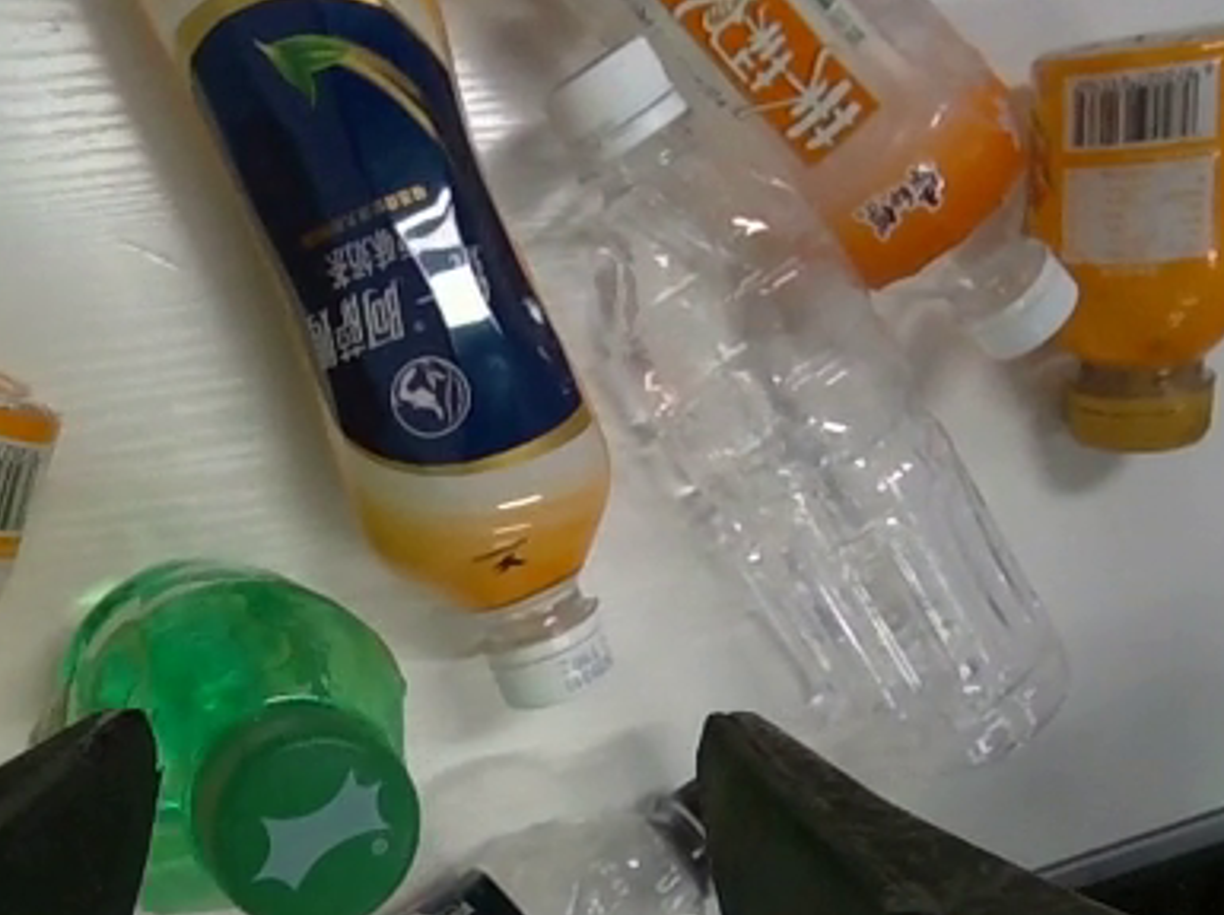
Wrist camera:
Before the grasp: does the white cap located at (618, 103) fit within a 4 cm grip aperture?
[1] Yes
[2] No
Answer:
[1]
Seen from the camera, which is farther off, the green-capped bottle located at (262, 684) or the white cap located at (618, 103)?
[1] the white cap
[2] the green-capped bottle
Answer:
[1]
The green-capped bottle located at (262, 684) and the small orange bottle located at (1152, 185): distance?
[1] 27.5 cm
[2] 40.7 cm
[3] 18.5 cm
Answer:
[1]
